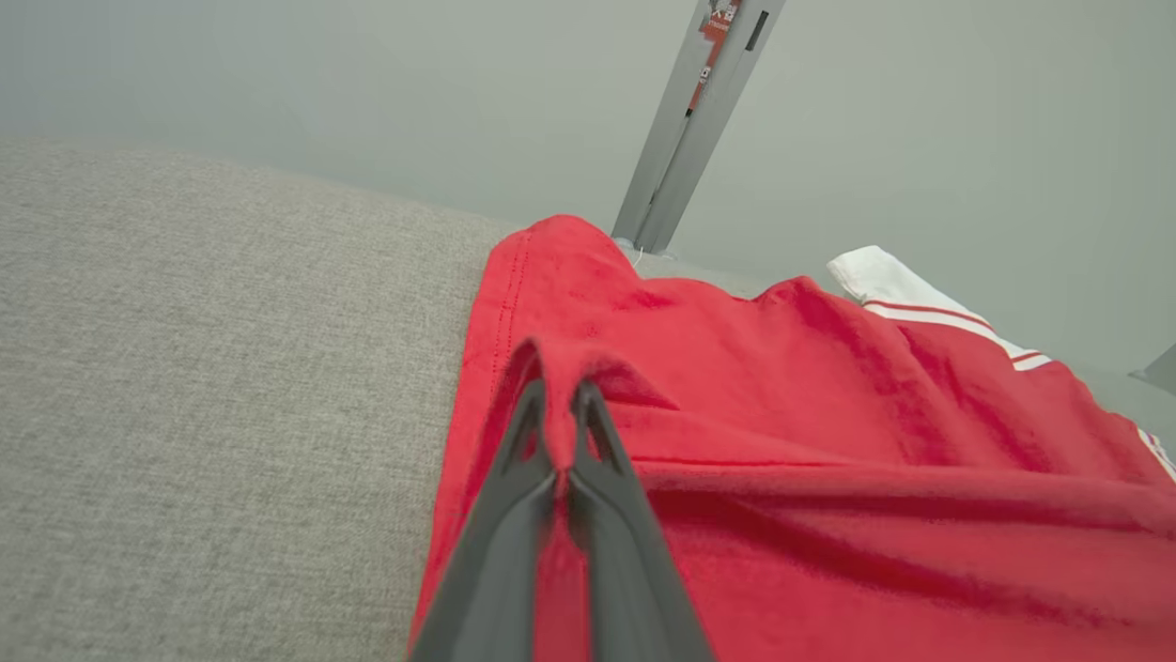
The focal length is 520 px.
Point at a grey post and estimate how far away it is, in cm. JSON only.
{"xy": [679, 140], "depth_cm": 56.4}
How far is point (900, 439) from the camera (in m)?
0.23
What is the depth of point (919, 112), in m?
0.56
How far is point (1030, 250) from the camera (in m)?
0.69
